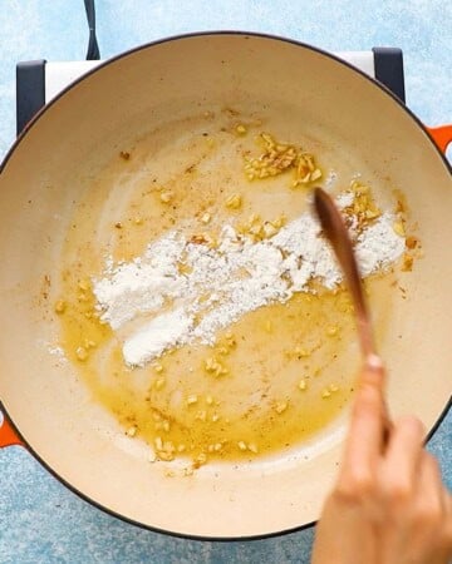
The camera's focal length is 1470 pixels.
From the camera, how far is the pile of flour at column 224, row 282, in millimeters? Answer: 962 mm
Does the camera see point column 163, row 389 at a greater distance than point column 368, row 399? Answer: yes
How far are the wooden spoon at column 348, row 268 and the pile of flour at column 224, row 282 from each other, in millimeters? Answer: 145 mm
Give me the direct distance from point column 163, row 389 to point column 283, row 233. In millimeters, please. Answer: 129 mm
